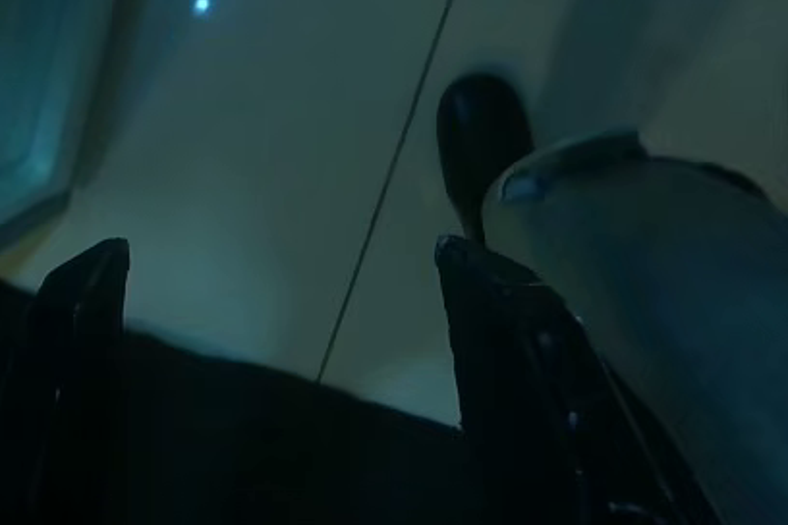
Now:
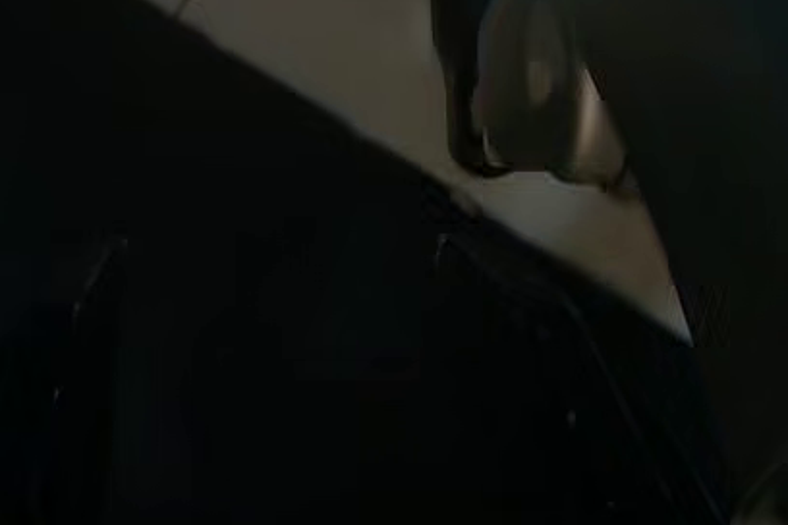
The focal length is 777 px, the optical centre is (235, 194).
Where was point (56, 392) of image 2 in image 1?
on the gripper
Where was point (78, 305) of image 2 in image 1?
on the gripper
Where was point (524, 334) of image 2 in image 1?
on the gripper
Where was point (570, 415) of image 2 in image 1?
on the gripper
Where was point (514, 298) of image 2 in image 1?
on the gripper
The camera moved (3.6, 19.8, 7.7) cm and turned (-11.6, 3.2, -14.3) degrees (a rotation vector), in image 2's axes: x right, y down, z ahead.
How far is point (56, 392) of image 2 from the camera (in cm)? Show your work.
Same point in image 1: it moves with the camera, so can't triangulate
Depth ≈ 7.5 cm
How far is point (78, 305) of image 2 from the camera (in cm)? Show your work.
Same point in image 1: it moves with the camera, so can't triangulate
Depth ≈ 8.5 cm
